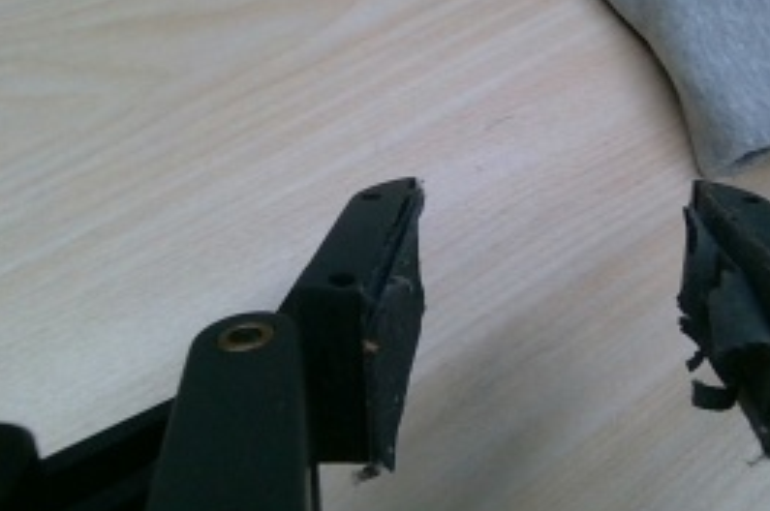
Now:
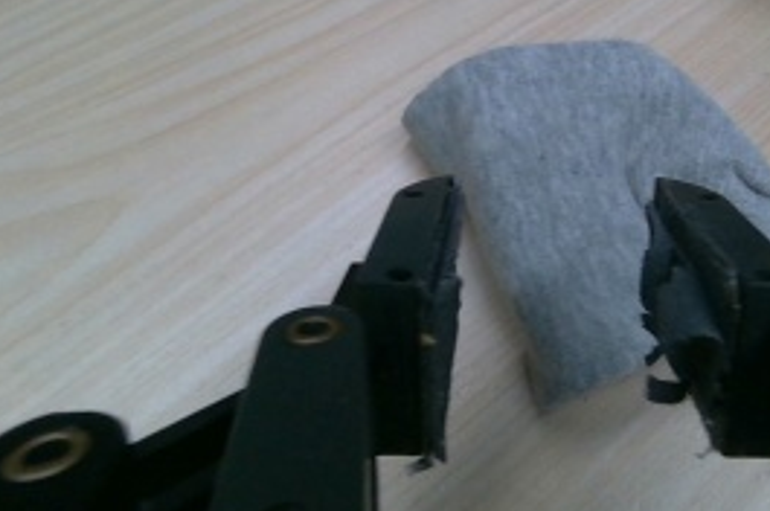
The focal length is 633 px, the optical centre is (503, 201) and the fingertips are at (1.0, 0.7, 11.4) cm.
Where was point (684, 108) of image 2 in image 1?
out of view
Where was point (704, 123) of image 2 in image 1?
out of view
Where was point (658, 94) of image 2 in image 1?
out of view
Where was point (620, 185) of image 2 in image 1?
out of view
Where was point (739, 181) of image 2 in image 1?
out of view
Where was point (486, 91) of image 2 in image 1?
out of view
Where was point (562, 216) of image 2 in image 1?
[728, 32]
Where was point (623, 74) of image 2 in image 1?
out of view
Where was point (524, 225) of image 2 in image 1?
[702, 32]
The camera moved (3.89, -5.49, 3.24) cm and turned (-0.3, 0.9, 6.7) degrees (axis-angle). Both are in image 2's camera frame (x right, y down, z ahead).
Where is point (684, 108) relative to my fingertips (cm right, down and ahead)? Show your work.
In image 1: out of view, so can't triangulate
Estimated depth ≈ 15.1 cm
Right of the camera = (x - centre x) × depth / focal length = (684 - 503) × 15.1 / 633 = 4.3 cm
Down from the camera = (y - centre y) × depth / focal length = (108 - 201) × 15.1 / 633 = -2.2 cm
From the fingertips = (right, down, depth) - fingertips = (4.3, -2.2, 15.1) - (1.0, 0.7, 11.4) = (3.3, -2.9, 3.7) cm
Would the fingertips close on that exact spot? no
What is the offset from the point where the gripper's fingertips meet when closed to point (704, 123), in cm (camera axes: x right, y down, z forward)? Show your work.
In image 1: out of view, so can't triangulate
Estimated depth ≈ 14.7 cm
Right of the camera = (x - centre x) × depth / focal length = (704 - 503) × 14.7 / 633 = 4.7 cm
Down from the camera = (y - centre y) × depth / focal length = (123 - 201) × 14.7 / 633 = -1.8 cm
From the fingertips = (right, down, depth) - fingertips = (4.7, -1.8, 14.7) - (1.0, 0.7, 11.4) = (3.7, -2.5, 3.3) cm
Would the fingertips close on that exact spot? no
